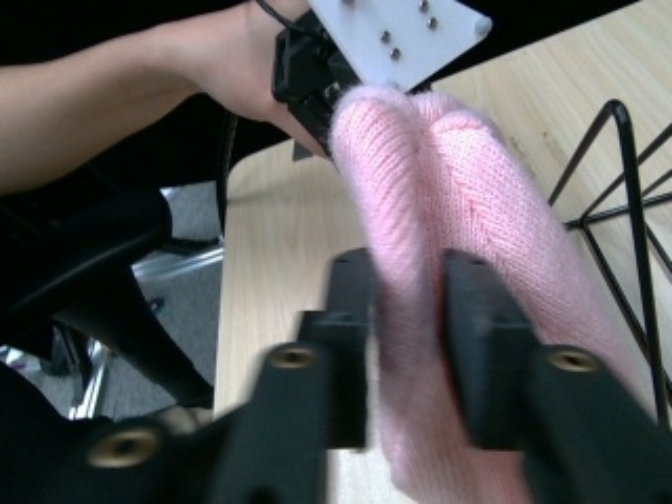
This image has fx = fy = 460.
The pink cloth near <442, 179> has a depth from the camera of 134 mm.
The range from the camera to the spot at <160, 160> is 1308 mm.
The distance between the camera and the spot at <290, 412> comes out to 59 mm.
